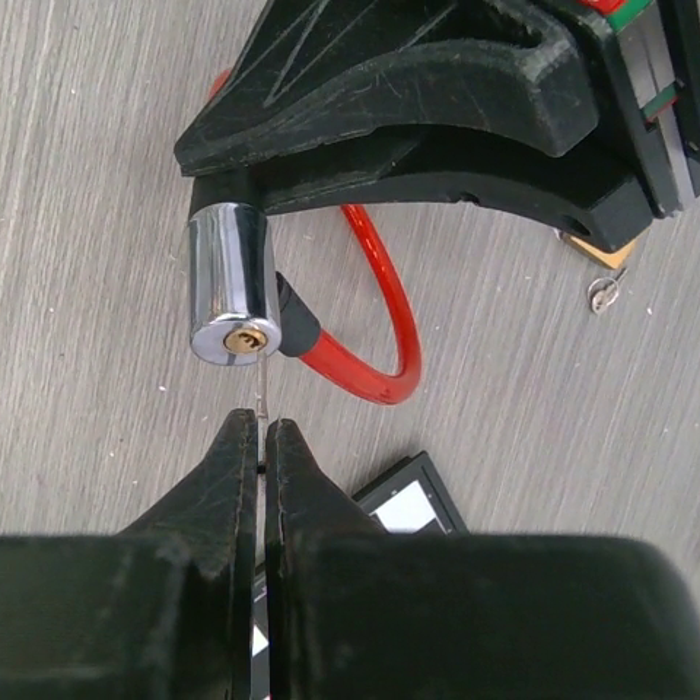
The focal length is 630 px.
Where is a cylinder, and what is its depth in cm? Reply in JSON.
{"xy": [235, 317], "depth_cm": 16.0}
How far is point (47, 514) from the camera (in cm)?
37.3
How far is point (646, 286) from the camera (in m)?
0.486
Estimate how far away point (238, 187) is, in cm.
18.3
